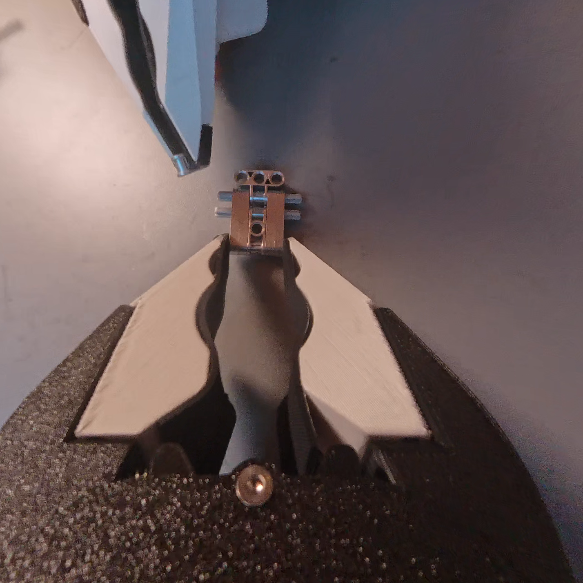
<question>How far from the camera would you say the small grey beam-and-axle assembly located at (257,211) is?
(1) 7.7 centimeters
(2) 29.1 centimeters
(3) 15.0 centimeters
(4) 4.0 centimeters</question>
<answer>3</answer>
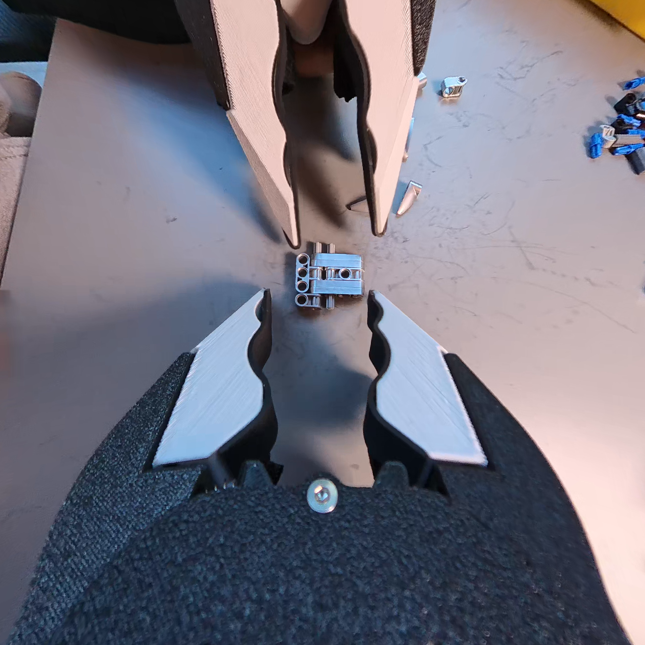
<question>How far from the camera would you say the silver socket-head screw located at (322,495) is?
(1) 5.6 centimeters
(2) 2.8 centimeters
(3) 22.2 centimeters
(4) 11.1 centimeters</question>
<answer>1</answer>
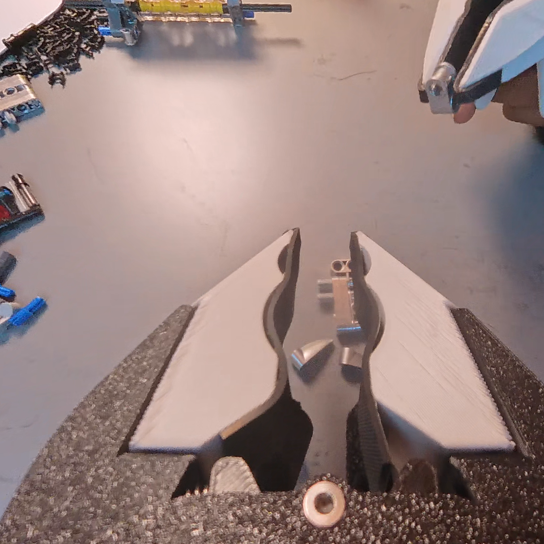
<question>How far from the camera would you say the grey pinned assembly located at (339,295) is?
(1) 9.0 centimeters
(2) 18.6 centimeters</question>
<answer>2</answer>
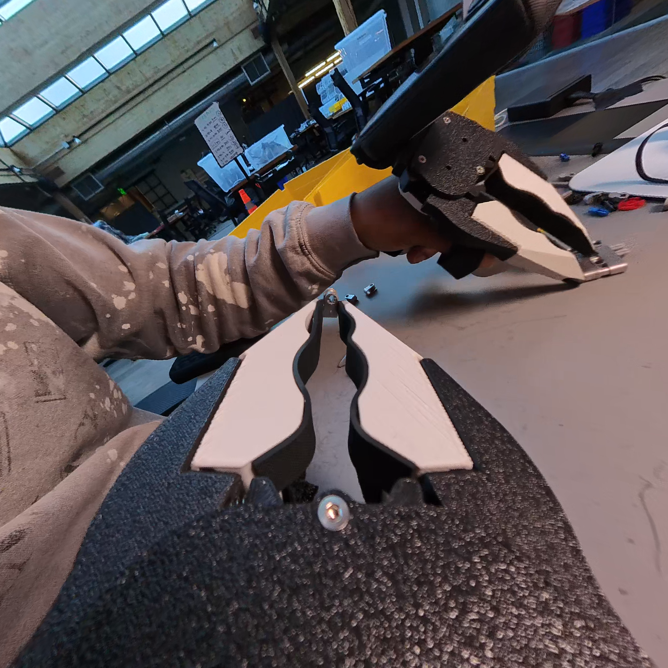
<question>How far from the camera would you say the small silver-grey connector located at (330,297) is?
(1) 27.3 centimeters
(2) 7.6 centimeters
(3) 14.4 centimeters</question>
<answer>3</answer>
